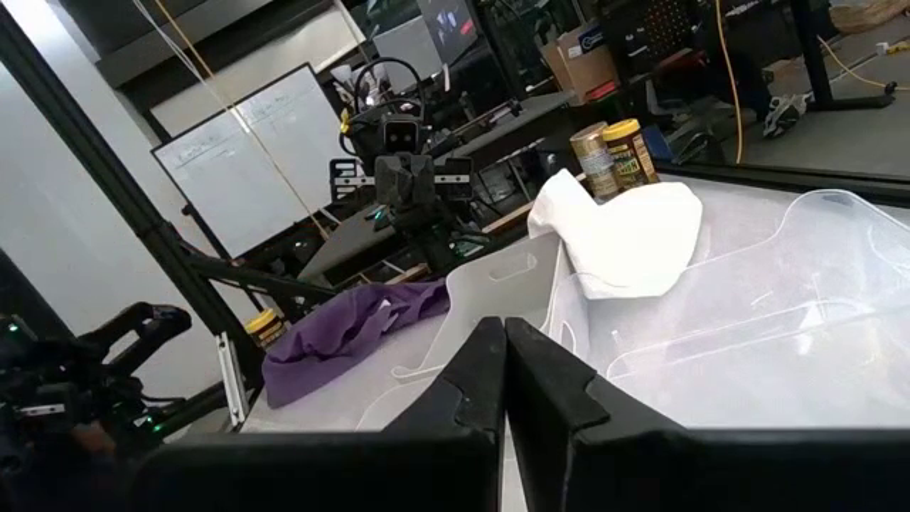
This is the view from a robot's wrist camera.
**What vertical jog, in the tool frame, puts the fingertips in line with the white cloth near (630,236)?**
down by 9.0 cm

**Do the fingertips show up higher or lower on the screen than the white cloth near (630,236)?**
lower

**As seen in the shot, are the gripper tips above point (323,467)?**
yes

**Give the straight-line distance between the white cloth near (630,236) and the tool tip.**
39.5 cm

